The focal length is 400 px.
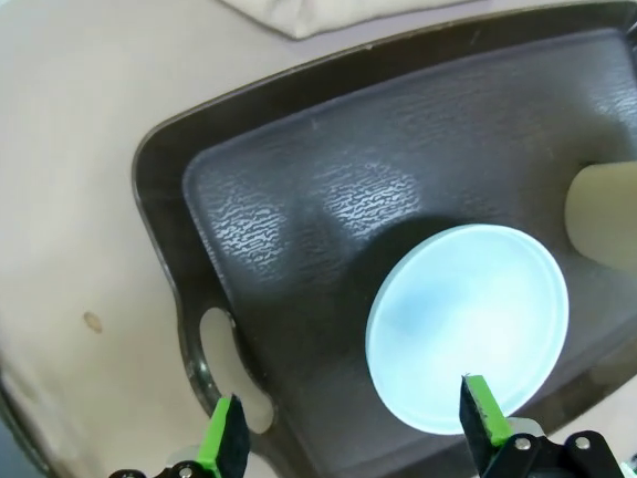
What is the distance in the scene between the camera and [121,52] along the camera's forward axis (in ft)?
0.609

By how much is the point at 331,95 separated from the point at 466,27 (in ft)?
0.305

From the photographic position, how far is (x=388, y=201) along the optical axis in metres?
0.228

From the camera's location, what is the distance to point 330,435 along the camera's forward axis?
0.822 ft

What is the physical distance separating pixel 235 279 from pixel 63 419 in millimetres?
160

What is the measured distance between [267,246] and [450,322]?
11.1cm

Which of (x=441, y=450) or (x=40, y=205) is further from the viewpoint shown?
(x=441, y=450)

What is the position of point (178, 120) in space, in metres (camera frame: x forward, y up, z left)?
(0.184, 0.059, 0.069)

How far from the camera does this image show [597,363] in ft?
0.913

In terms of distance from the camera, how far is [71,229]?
0.196 meters

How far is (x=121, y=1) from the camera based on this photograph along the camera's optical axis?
179 mm

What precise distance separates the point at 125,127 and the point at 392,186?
0.152 meters

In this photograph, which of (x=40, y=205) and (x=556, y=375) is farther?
(x=556, y=375)

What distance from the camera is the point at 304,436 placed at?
247 mm

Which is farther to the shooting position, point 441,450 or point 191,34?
point 441,450

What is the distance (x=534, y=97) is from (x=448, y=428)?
22.3 cm

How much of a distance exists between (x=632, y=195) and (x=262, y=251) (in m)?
0.216

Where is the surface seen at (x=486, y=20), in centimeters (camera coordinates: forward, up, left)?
(20.4, 13.3, -10.1)

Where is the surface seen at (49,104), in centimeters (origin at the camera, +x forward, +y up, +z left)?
(18.1, 7.6, 15.1)

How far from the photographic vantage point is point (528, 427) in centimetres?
9.5

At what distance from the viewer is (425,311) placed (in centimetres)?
21.0
